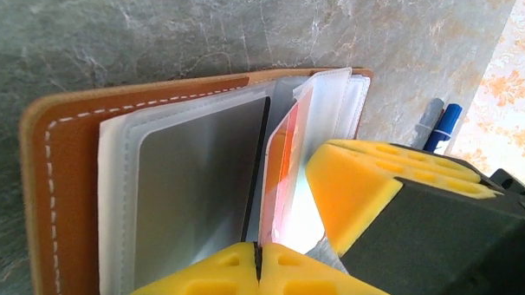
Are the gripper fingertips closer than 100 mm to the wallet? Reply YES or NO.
YES.

